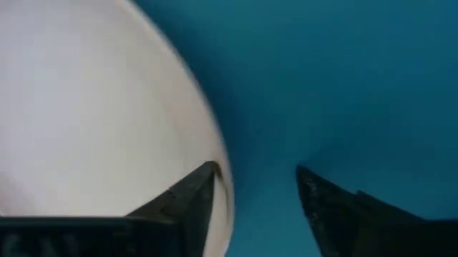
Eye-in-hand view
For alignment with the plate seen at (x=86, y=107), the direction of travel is left.
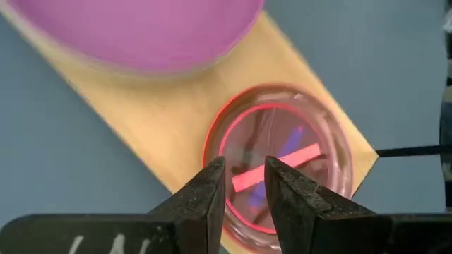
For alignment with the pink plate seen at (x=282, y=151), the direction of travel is right.
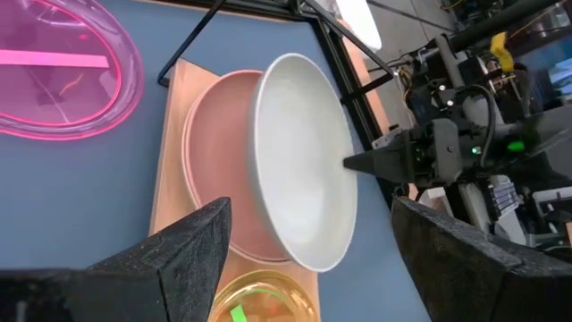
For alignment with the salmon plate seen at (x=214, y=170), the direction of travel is left.
